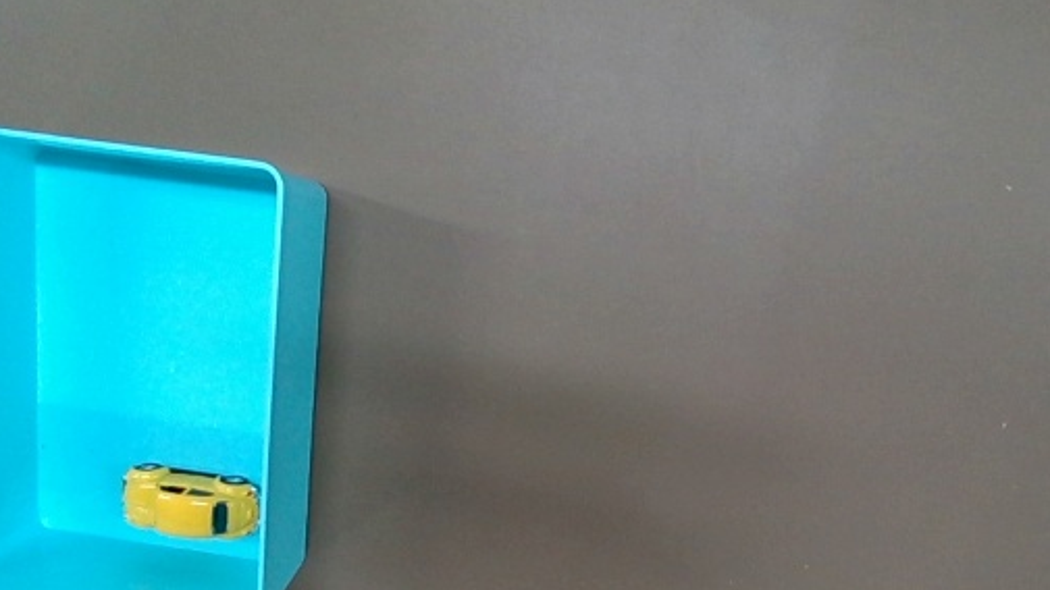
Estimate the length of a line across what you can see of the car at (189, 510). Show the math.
Actual size: about 5.0 cm
Opposite edges: (186, 537), (196, 471)
Size in pixels = sqrt((196 - 186)^2 + (537 - 471)^2) = 67 px
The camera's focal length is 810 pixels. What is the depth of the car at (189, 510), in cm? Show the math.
Depth = focal length * actual size / size in pixels = 810 * 5.0 / 67 = 60.4 cm
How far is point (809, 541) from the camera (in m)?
0.614
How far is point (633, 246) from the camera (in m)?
0.581
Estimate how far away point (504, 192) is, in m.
0.579
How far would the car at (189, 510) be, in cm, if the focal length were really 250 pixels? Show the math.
Depth = focal length * actual size / size in pixels = 250 * 5.0 / 67 = 18.7 cm
